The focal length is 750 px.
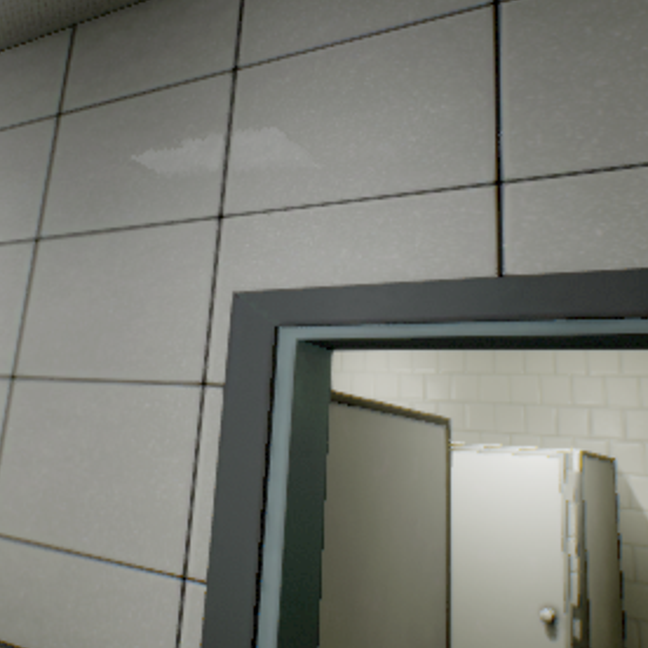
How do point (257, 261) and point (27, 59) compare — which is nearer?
point (257, 261)

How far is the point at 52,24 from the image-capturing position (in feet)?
8.80

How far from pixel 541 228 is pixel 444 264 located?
0.76ft

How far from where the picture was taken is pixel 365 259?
1.93m

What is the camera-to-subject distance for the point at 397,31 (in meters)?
2.00

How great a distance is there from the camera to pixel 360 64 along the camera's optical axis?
204 centimetres

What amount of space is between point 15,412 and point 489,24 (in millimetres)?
1877

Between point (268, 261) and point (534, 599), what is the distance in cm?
393

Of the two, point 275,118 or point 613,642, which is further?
point 613,642

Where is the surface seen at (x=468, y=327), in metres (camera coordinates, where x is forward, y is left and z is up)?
(1.77, -0.32, 0.00)

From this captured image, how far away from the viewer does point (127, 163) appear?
2419mm

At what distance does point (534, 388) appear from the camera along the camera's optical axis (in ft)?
22.0

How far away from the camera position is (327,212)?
6.58ft

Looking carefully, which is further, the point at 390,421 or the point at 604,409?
the point at 604,409

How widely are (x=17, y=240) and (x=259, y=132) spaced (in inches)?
42.0

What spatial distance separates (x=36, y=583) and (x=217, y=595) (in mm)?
678

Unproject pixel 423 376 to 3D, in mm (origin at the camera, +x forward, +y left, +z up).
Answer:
(7176, -875, -432)

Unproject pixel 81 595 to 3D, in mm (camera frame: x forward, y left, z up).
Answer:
(2179, 694, -747)

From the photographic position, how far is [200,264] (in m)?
2.19

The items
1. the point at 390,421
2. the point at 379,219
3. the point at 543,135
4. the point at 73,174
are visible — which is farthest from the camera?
the point at 390,421

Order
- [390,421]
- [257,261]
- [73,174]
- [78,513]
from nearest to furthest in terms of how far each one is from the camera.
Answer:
[257,261], [78,513], [73,174], [390,421]

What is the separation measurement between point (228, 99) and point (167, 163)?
0.29m

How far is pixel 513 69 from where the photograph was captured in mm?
1822
